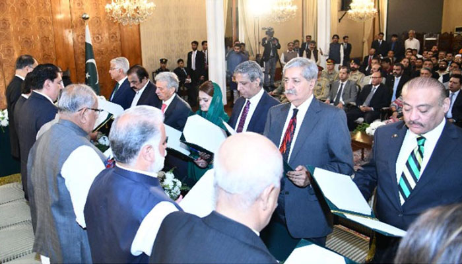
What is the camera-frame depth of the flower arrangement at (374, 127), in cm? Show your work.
Edges: (368, 134), (383, 121)
True size parallel to the image plane ≈ 29.8 cm
Apparent size = √((383 − 368)² + (134 − 121)²) = 20 px
Focal length ≈ 420 px
Distance from the camera = focal length × true size ÷ apparent size = 420 × 29.8 ÷ 20 = 625.8 cm
